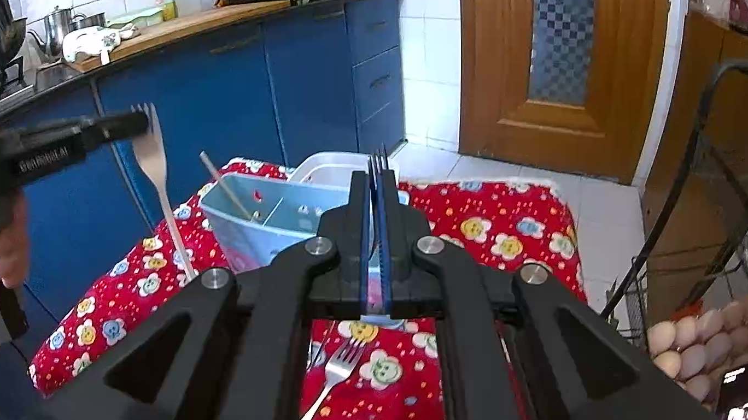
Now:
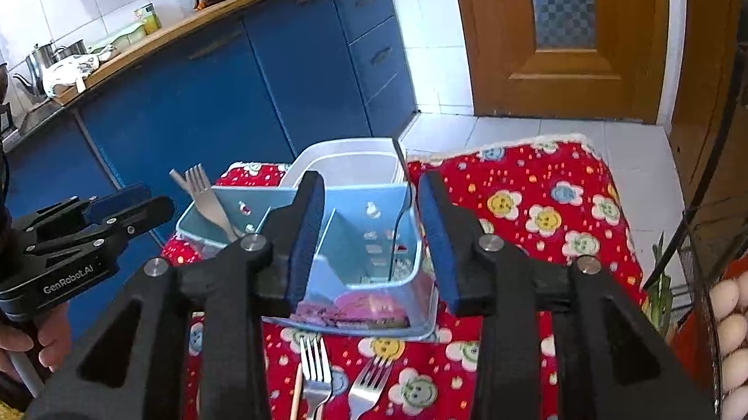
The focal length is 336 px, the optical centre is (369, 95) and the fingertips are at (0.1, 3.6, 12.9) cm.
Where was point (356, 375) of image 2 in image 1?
[333, 352]
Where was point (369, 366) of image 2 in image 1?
[346, 345]
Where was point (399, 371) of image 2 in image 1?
[371, 352]
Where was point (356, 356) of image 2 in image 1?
[335, 336]
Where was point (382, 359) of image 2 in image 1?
[357, 340]
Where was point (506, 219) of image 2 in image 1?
[475, 242]
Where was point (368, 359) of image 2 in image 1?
[345, 339]
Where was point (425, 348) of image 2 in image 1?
[395, 334]
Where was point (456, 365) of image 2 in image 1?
[420, 351]
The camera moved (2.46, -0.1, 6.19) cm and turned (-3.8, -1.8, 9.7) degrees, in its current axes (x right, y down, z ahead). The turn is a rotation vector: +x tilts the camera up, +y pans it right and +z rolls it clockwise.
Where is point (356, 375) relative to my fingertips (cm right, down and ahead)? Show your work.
Match in image 1: (333, 352)
Lens distortion: too large to triangulate
Depth by eye ≈ 20.3 cm
Right of the camera ≈ -1.0 cm
Down from the camera ≈ 22.9 cm
Offset = (right, down, depth) − fingertips = (-1.0, 22.9, 20.3) − (0.1, 3.6, 12.9) = (-1.1, 19.3, 7.4) cm
Between the fingers? no
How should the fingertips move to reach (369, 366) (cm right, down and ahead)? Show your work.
Match in image 1: (346, 345)
Lens distortion: too large to triangulate
Depth by eye ≈ 20.8 cm
Right of the camera ≈ 0.0 cm
Down from the camera ≈ 22.1 cm
Offset = (right, down, depth) − fingertips = (0.0, 22.1, 20.8) − (0.1, 3.6, 12.9) = (-0.1, 18.5, 7.9) cm
Between the fingers? no
